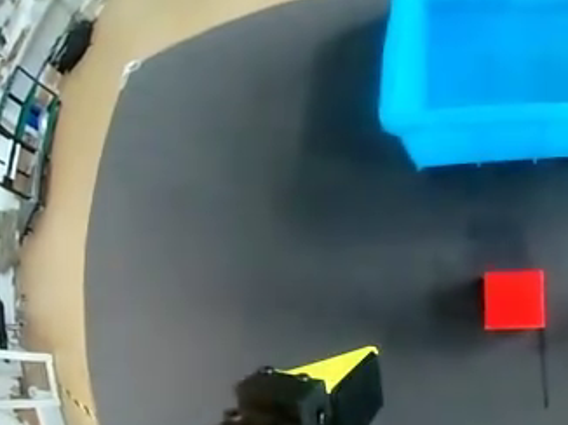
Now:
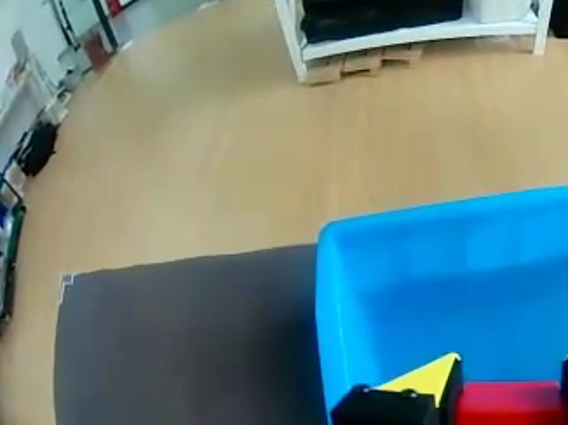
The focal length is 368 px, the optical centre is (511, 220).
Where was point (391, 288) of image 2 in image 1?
[451, 0]
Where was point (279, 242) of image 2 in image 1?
hidden
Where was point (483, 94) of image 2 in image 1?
out of view
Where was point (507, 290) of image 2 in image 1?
[543, 13]
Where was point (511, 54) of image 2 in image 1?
out of view
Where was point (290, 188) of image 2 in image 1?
hidden
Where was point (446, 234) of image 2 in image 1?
out of view
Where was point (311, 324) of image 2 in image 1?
[378, 34]
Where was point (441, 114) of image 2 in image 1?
out of view
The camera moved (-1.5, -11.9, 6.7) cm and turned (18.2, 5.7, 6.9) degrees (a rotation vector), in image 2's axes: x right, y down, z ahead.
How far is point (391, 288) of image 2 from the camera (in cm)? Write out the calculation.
Match in image 1: (451, 0)
Lens distortion: too large to triangulate
Depth ≈ 21.2 cm
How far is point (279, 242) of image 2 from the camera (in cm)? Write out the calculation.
Match in image 1: hidden, so can't triangulate
Depth ≈ 95.5 cm
